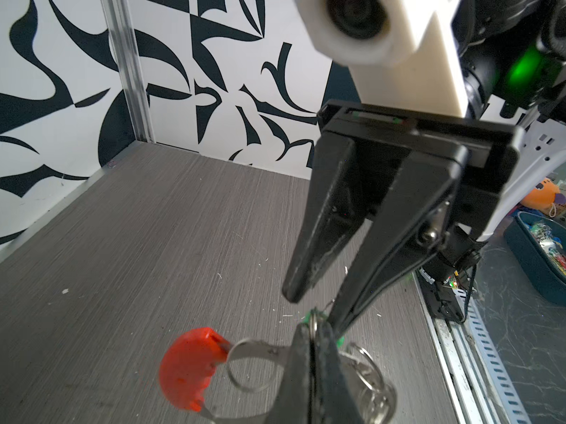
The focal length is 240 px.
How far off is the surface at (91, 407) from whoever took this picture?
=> 31.1 cm
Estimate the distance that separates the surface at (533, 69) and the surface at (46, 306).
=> 58.5 cm
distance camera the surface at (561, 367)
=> 39.7 cm
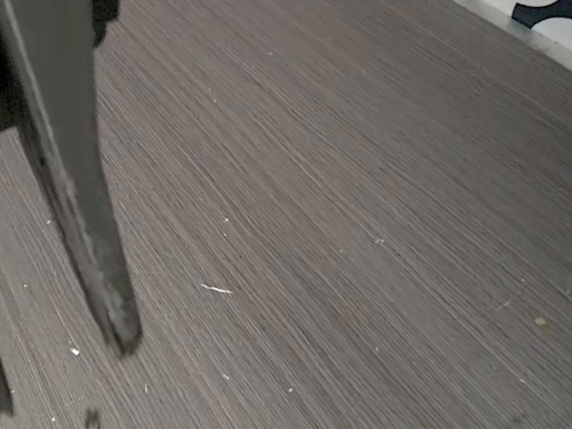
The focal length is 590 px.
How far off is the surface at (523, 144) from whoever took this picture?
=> 52.7 cm
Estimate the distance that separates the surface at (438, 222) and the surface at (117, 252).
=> 40.9 cm
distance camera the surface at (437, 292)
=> 46.6 cm
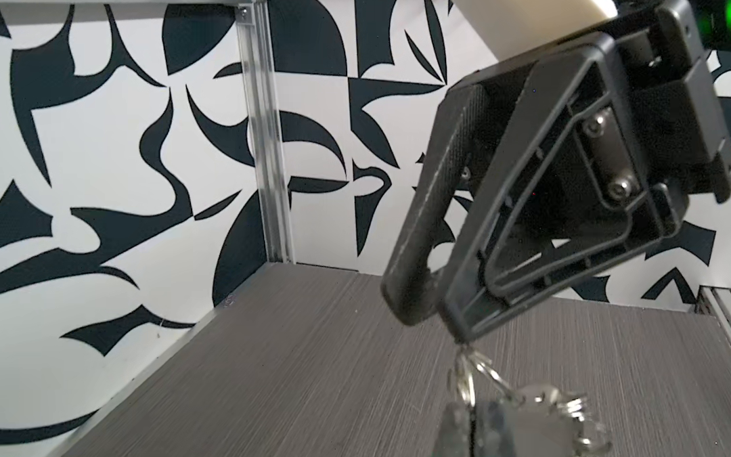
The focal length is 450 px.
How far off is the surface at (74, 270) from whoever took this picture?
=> 57.9 cm
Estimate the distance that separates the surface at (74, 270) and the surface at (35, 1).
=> 25.7 cm
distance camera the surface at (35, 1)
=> 46.4 cm
